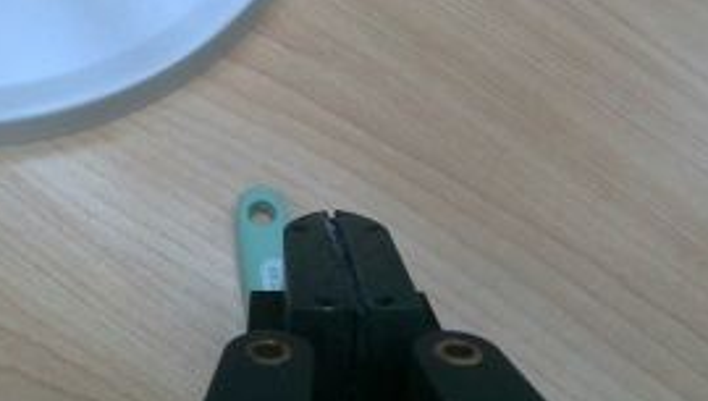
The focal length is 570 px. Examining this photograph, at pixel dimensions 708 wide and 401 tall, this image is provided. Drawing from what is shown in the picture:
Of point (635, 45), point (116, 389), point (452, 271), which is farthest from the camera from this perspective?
point (635, 45)

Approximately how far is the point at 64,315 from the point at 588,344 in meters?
0.144

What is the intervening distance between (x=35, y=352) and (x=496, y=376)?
122mm

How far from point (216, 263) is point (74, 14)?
8.9 cm

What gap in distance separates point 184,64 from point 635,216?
14.5cm

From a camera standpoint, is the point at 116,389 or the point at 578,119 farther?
the point at 578,119

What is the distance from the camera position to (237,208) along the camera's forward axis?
0.158 meters

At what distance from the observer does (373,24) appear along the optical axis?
0.645ft

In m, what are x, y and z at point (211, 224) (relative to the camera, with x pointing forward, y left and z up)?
(0.159, 0.041, -0.007)

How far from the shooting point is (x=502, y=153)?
0.185m

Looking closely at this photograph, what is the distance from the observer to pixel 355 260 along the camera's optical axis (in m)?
0.088

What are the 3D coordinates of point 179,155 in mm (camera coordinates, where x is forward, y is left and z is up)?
(166, 52, 13)

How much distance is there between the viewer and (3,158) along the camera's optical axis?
0.509 feet

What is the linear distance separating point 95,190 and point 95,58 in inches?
1.55

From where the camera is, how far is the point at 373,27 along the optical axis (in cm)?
19.6

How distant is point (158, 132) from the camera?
0.549ft

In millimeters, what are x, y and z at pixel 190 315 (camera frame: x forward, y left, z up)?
(148, 44, -31)

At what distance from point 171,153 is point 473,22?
11.2cm

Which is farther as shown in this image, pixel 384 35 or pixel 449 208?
pixel 384 35

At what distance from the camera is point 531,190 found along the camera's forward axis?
18.2 cm

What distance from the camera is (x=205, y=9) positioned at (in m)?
0.175

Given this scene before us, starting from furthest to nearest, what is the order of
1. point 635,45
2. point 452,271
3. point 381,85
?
1. point 635,45
2. point 381,85
3. point 452,271

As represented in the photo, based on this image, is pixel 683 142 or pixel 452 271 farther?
pixel 683 142
